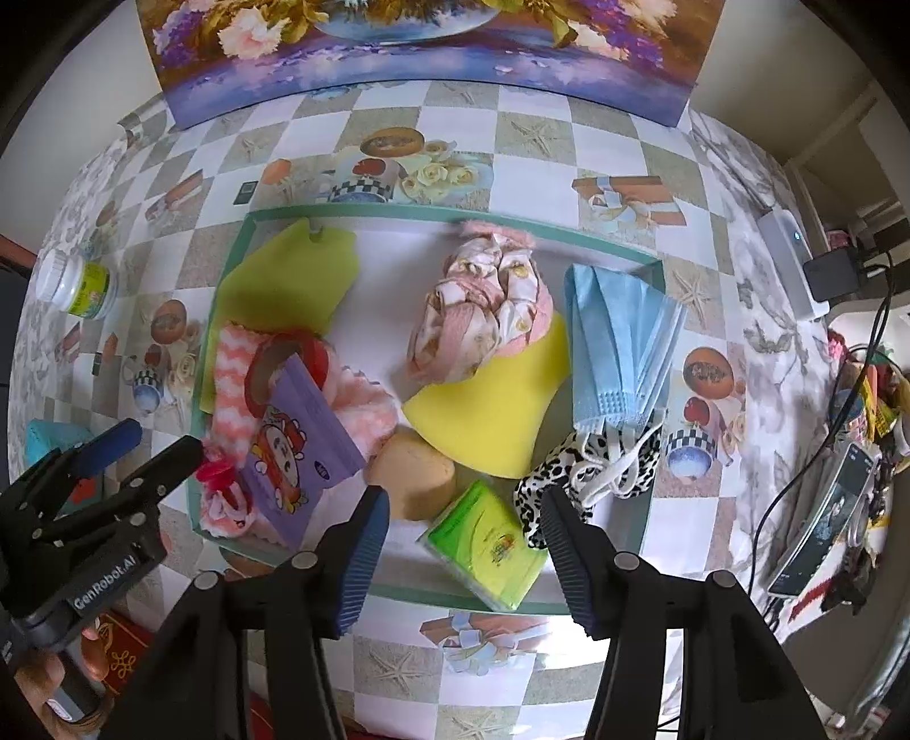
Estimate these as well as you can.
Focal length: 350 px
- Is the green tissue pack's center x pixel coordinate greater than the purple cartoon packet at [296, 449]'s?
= yes
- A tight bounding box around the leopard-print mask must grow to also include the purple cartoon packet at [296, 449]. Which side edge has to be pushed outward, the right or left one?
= left
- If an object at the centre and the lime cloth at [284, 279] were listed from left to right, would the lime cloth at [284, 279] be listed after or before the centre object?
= before
